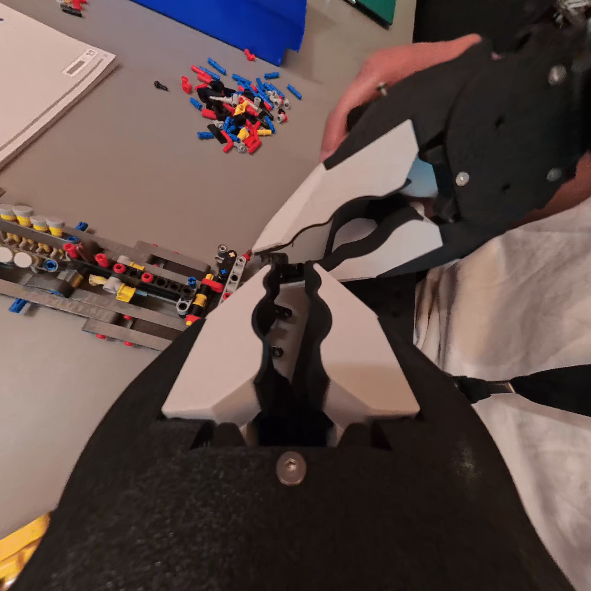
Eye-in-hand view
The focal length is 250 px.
### Compute the depth of pixel <363, 297> in camera coordinates. [centimetres] Round it.
22

### Compute the depth of the long grey lego assembly at <144, 284> in camera coordinates. [centimetres] Round it.
16

### Compute the depth of the blue bin at <239, 25> in camera coordinates. [centimetres] Round it.
31

### Compute the depth of pixel <195, 268> in camera coordinates. [centimetres] Round it.
19

